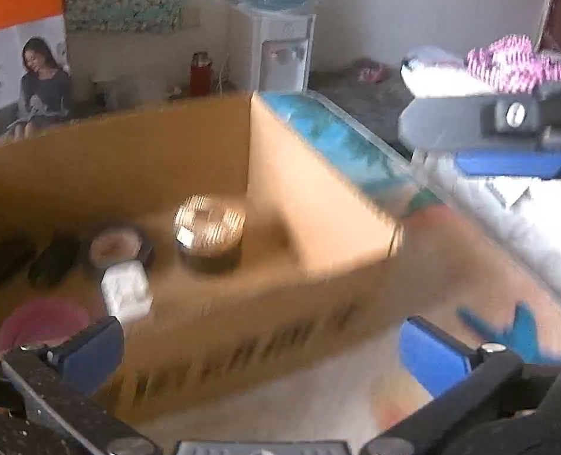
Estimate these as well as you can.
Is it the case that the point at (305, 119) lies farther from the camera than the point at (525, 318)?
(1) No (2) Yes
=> 2
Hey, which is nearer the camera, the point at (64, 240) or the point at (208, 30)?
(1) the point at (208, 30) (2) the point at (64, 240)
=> 2
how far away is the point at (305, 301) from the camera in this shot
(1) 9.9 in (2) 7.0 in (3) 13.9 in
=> 1
